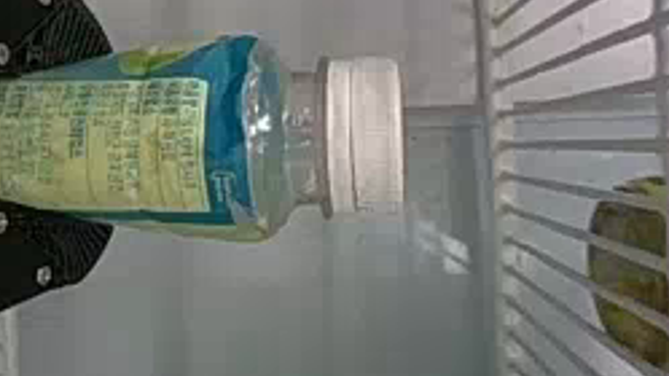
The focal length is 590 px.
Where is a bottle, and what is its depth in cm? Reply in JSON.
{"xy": [181, 141], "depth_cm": 13.2}
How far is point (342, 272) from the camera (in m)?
0.34
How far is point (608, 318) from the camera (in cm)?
20.4
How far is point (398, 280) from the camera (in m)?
0.34
